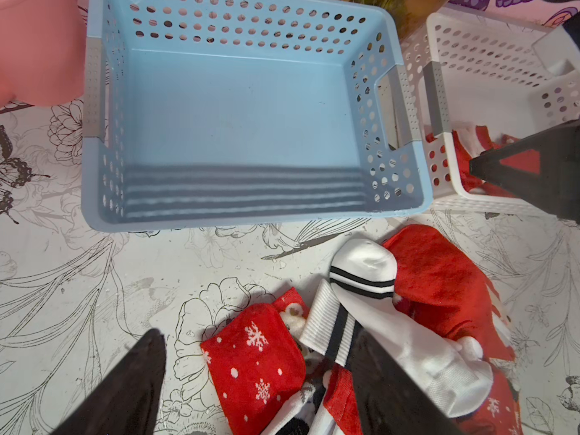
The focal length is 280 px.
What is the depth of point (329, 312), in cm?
27.9
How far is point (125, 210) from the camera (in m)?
0.271
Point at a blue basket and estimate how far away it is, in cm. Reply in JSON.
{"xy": [236, 124], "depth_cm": 32.3}
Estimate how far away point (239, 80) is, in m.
0.337
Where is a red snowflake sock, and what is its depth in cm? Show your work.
Location: (255, 362)
Edges: (216, 390), (298, 349)
Size in pixels = √((298 - 216)² + (390 - 349)²) = 92 px
True size ≈ 7.9 cm
Depth = focal length · true size / size in pixels = 280 · 7.9 / 92 = 24.0 cm
